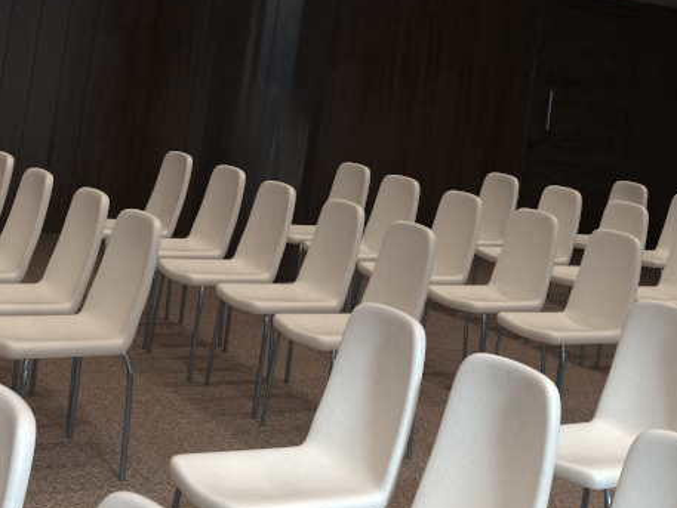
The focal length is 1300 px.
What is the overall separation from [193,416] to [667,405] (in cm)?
223

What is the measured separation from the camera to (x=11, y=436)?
2.45 metres

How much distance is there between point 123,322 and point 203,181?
413cm

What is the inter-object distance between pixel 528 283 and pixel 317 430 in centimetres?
310

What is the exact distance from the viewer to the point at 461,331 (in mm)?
8180

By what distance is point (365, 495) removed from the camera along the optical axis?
11.7ft

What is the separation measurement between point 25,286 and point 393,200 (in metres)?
2.81

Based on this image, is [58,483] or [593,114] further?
[593,114]

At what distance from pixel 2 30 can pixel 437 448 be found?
7.00 m

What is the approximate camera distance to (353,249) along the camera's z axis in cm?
604

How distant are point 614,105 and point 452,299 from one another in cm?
677

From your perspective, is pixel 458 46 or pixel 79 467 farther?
pixel 458 46

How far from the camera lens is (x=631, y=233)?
7.89 meters

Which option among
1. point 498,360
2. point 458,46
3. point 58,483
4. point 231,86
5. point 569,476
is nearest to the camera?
point 498,360

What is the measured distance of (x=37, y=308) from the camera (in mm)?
5303

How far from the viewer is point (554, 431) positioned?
309 cm

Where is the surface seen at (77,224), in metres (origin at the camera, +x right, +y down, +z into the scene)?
(-1.08, -0.14, 5.65)

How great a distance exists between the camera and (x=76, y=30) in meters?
9.80

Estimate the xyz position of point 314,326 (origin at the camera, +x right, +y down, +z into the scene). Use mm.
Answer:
(-92, 284, 5586)

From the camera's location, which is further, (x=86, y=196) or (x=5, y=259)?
(x=5, y=259)

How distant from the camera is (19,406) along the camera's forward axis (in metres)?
2.47

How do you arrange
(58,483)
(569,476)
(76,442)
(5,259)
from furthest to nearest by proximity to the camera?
(5,259) > (76,442) > (58,483) > (569,476)

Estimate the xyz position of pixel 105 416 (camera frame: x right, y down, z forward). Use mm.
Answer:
(-934, 631, 5678)
